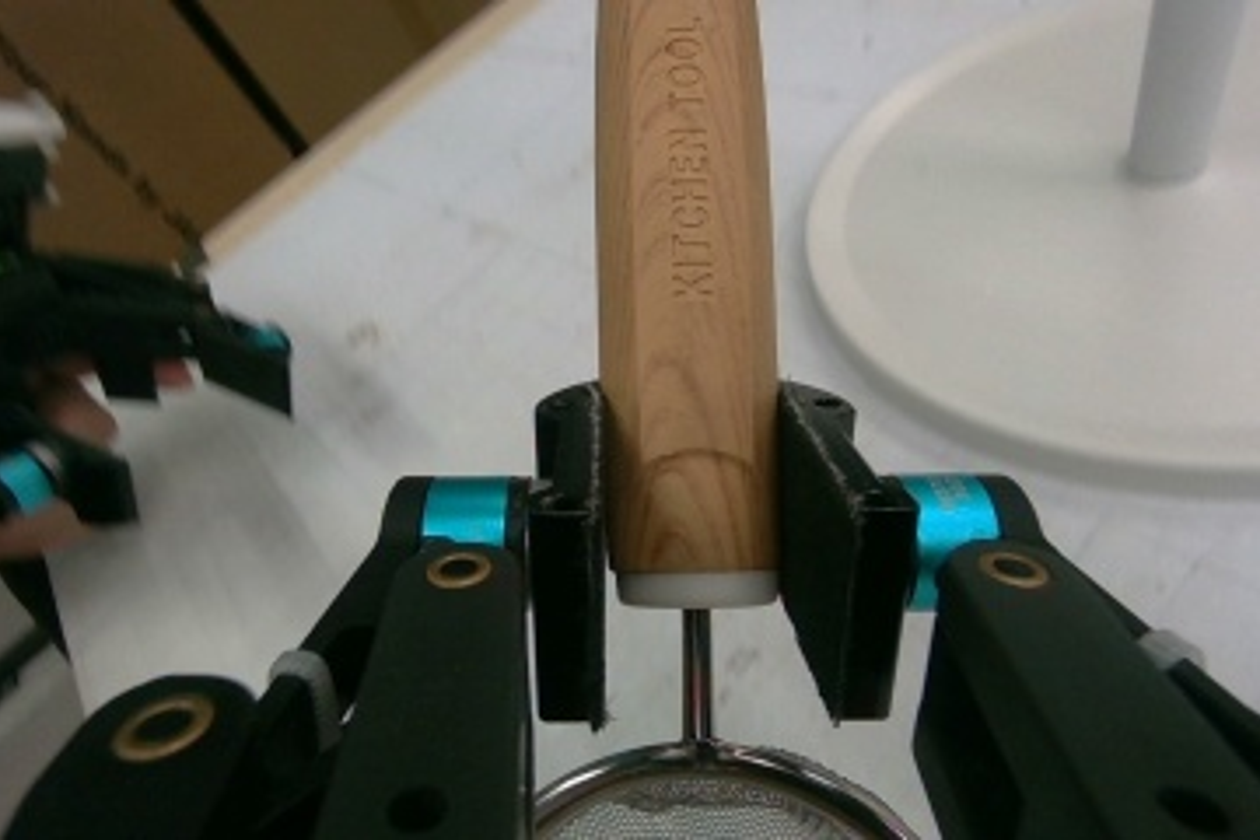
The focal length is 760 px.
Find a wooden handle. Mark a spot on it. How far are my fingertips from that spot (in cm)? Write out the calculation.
Where the fingertips would meet: at (668, 463), depth ≈ 11.2 cm
Wooden handle: at (687, 379), depth ≈ 8.3 cm
Forward = object depth − fingertip depth = 8.3 − 11.2 = -2.9 cm
Right of the fingertips ≈ 0.0 cm
Down from the fingertips ≈ -1.1 cm
Total distance = √(forward² + right² + down²) = √((-2.9)² + 0.0² + (-1.1)²) = 3.1 cm
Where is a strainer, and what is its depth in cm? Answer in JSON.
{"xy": [694, 789], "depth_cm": 8.9}
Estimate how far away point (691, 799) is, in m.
0.089
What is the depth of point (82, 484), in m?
0.199
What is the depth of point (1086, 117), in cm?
24.1
